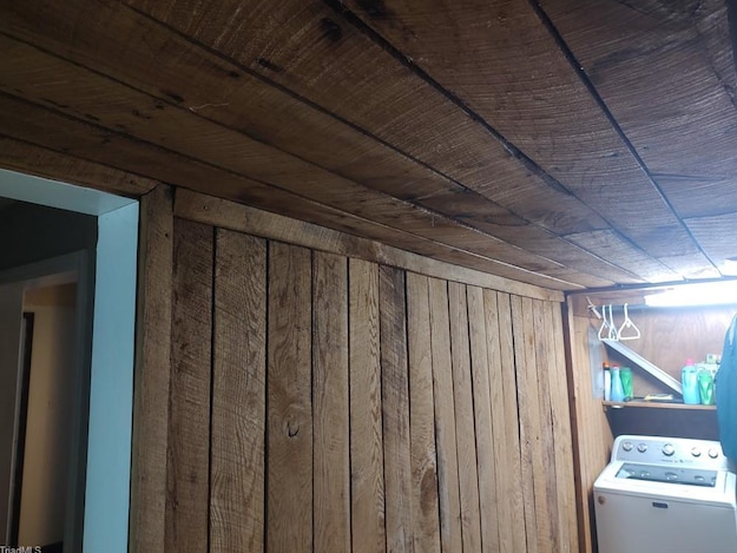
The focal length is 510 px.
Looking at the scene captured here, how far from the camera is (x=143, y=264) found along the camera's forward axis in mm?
999

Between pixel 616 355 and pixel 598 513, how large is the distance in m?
1.10

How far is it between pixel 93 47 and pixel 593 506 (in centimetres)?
325

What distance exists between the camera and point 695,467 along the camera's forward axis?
2.85 m

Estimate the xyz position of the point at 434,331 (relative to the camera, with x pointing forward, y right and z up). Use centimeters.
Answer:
(192, 25, -21)

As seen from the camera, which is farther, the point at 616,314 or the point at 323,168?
the point at 616,314

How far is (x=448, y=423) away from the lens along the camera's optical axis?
6.30 feet

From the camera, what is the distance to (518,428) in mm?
2376

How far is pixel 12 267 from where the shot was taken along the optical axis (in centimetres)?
204

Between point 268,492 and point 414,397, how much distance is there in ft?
2.25

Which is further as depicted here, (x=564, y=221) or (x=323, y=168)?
(x=564, y=221)

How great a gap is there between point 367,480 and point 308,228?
0.76 metres

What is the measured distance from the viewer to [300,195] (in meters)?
1.10

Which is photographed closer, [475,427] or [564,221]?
[564,221]

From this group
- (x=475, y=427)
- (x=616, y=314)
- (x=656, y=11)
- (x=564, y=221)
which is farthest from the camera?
(x=616, y=314)

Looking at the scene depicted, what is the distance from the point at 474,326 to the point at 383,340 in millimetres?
643

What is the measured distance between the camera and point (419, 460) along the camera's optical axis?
173 cm

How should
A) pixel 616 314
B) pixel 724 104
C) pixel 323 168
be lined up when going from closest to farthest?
pixel 724 104 → pixel 323 168 → pixel 616 314

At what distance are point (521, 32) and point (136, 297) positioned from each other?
0.82 metres

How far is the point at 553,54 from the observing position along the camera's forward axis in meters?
0.58

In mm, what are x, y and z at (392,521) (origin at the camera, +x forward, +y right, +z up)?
(1578, 72, -755)

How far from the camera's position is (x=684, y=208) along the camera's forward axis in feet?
4.02

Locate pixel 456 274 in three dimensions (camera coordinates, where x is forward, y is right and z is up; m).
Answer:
(2.04, 0.35, 0.01)
